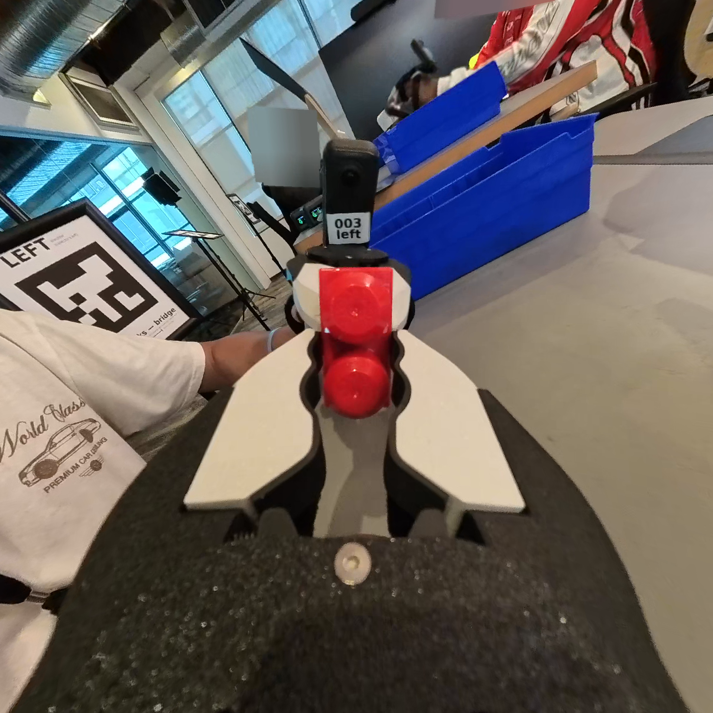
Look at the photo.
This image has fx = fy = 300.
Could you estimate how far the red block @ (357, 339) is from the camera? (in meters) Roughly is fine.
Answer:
0.11 m
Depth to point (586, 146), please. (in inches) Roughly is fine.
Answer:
13 in
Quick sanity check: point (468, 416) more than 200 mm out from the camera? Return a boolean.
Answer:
False
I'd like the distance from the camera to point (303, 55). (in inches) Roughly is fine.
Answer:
150 in
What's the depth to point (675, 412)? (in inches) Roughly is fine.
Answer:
7 in
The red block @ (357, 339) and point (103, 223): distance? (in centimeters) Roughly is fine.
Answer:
75 cm
